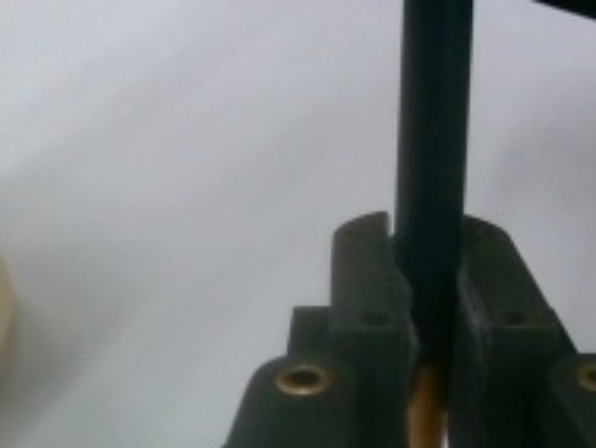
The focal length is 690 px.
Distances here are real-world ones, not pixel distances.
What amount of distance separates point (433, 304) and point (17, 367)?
19.3cm

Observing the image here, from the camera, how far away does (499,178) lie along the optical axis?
33.3cm

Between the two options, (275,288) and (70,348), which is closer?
(70,348)

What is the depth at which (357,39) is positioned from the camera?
0.424 metres

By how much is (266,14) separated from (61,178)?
188 mm

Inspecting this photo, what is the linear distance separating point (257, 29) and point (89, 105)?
121 millimetres

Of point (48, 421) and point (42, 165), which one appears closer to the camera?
point (48, 421)

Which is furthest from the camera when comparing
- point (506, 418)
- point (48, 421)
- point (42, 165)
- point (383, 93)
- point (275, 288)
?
point (383, 93)

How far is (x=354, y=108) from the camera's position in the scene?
0.369 metres

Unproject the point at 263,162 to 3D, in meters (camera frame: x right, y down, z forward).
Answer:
(-0.016, -0.029, 0.329)

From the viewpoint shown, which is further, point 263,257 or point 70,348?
point 263,257

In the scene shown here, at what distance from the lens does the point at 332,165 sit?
33.2 cm

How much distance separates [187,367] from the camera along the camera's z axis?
244 mm

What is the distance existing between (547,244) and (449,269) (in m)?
0.232

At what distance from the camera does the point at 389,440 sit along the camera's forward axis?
0.248 feet

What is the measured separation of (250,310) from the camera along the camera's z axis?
0.265 m

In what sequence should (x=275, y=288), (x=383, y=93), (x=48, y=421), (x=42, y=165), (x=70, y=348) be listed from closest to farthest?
(x=48, y=421)
(x=70, y=348)
(x=275, y=288)
(x=42, y=165)
(x=383, y=93)

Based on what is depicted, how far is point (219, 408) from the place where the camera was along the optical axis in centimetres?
23.3

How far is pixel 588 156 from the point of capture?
1.151 feet

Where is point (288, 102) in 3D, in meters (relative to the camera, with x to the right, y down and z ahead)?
(-0.004, -0.065, 0.367)

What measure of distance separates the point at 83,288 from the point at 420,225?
0.678 feet

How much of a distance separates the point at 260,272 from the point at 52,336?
80 mm

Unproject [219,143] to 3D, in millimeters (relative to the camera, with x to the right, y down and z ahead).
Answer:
(-38, -39, 337)
